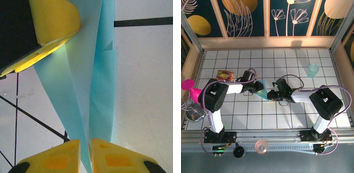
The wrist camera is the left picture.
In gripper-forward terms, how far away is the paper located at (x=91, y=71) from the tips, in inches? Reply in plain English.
The paper located at (x=91, y=71) lies ahead of the gripper tips, along the gripper axis, by 1.5 inches.
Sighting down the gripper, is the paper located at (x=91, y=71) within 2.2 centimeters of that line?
No.
